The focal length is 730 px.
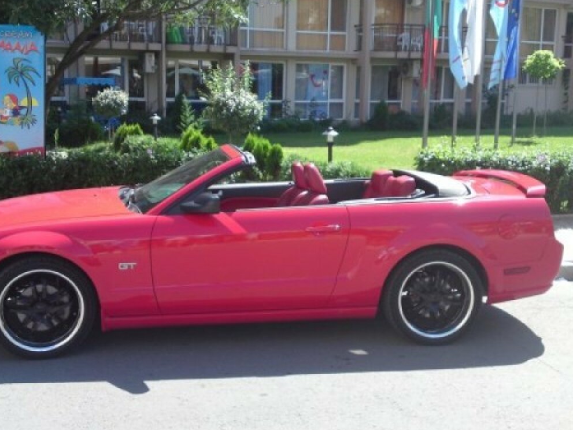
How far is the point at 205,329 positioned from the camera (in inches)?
228

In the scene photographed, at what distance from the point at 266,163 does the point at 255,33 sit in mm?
19936

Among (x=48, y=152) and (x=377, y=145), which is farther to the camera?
(x=377, y=145)

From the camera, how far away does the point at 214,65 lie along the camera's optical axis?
30.0 meters

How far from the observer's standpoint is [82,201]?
567 cm

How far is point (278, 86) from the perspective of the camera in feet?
103

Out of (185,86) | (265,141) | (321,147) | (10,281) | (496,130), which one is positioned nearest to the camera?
(10,281)

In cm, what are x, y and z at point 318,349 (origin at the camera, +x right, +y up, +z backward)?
(24, -100, -545)

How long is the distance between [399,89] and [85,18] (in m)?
24.2

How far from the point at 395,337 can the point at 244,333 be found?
1.18 m

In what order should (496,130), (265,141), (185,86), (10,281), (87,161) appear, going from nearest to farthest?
(10,281)
(87,161)
(265,141)
(496,130)
(185,86)

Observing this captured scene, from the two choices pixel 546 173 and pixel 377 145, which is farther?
pixel 377 145

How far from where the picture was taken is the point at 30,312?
4979 millimetres

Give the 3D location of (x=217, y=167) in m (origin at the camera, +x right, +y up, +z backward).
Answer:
(-0.52, 0.35, -5.43)

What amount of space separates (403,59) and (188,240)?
29.0m

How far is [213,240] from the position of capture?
202 inches

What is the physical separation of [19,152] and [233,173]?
19.2ft

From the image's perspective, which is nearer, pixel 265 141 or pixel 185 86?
pixel 265 141

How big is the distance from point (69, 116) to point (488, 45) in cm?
2043

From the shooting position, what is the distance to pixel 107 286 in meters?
5.02

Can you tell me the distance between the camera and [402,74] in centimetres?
3322

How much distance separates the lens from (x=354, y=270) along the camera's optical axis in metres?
5.35

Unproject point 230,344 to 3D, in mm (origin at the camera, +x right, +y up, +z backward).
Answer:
(-420, -977, -5495)
